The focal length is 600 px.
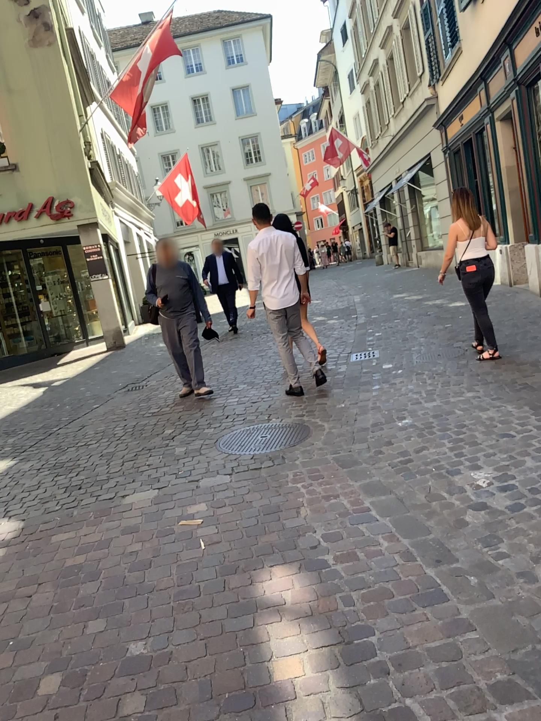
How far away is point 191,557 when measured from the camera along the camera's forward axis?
2807 mm

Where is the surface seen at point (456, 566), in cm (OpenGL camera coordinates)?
(74, -83, -242)

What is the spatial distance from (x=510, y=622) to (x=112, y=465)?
3.06m

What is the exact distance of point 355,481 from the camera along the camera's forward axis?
343 cm

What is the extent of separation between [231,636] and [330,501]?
3.80 feet

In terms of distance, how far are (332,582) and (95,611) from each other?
980mm

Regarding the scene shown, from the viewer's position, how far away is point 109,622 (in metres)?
2.39

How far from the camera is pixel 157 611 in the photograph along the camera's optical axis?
2.41 m

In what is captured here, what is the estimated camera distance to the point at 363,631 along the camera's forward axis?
2098 millimetres

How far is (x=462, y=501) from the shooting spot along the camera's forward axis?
295 centimetres

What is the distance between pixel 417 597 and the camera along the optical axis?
2250 mm

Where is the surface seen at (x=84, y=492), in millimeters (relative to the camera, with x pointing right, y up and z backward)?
(-1214, -873, -3920)

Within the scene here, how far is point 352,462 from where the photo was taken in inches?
147

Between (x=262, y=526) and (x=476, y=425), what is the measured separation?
5.52 ft

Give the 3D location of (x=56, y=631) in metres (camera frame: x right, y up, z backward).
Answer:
(-0.85, -1.08, -2.39)

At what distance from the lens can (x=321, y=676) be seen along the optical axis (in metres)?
1.90
